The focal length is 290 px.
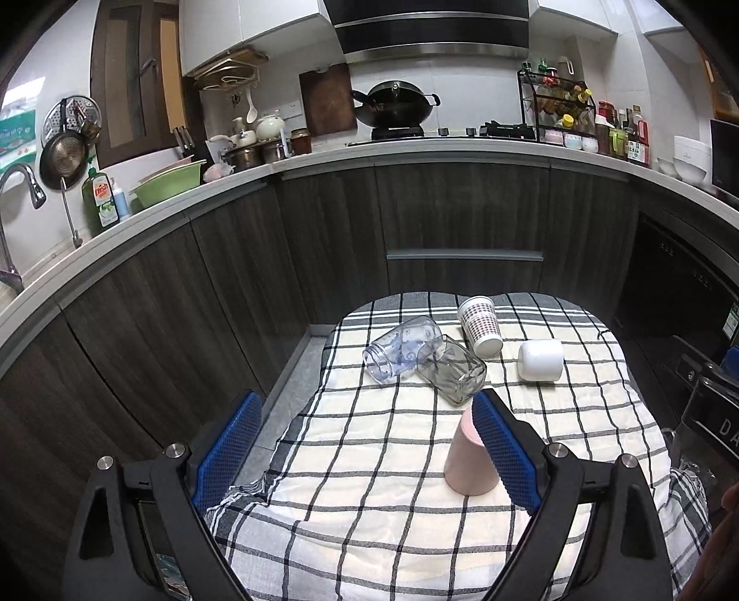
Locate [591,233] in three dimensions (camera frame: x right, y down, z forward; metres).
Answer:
(0.824, -0.261, 0.801)

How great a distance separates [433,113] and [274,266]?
1.069 metres

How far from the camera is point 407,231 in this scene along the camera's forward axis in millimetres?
983

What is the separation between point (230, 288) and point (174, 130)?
0.936 metres

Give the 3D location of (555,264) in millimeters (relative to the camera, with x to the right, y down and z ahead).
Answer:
(707, -145, 910)

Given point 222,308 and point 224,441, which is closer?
point 224,441

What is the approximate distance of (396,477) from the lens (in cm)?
30.0

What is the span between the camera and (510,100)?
1.041m

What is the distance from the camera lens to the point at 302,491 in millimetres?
292

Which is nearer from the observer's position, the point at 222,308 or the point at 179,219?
the point at 179,219

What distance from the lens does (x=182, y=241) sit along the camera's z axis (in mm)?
580

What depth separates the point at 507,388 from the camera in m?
0.395

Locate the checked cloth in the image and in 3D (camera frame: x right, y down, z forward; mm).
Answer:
(370, 463), at (2, 208, 324)

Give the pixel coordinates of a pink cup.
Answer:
(467, 463)

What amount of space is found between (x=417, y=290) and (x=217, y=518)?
0.991m

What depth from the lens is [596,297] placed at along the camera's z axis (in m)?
0.923

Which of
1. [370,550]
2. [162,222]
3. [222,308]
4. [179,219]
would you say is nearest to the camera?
[370,550]

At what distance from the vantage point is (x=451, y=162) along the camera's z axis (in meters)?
0.816

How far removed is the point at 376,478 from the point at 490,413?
27.9 centimetres
